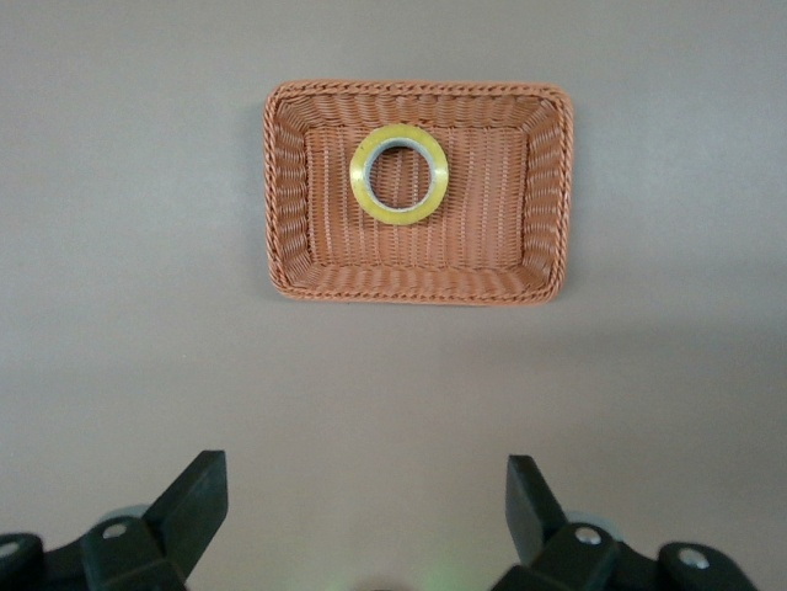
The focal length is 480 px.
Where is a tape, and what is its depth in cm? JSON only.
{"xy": [399, 174], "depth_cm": 59.4}
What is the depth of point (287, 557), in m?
0.685
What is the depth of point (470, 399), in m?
0.640
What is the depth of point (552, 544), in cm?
10.6
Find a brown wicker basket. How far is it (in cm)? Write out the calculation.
Pixel: (547, 196)
Opposite edges: (266, 190), (570, 195)
Size in pixels = sqrt((570 - 266)**2 + (195 - 190)**2) = 304 px
Actual size ~ 34.5 cm
Depth = focal length * actual size / size in pixels = 480 * 34.5 / 304 = 54.5 cm
